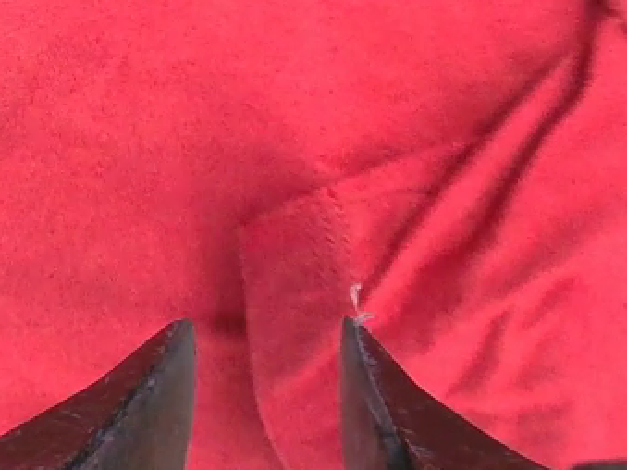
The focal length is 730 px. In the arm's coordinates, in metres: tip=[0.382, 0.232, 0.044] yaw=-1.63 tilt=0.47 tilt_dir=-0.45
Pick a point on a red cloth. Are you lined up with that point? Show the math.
Red cloth: pixel (50, 84)
Spot straight below the gripper: (254, 301)
Gap right in the image ≈ -0.038 m
Gap up in the image ≈ 0.049 m
Image right, in the arm's axes = (cos(yaw), sin(yaw)) = (cos(-1.63), sin(-1.63)) = (-0.059, -0.998)
Image up, in the arm's axes = (-sin(yaw), cos(yaw)) = (0.998, -0.059)
Move = gap right × image right + gap up × image up = -0.038 × (-0.059, -0.998) + 0.049 × (0.998, -0.059) = (0.051, 0.035) m
Goal = tip + move = (0.382, 0.232) + (0.051, 0.035) = (0.433, 0.267) m
Length of the move = √(0.051² + 0.035²) = 0.062 m
Lined up (within 0.02 m)? 0.062 ≥ 0.02, so no
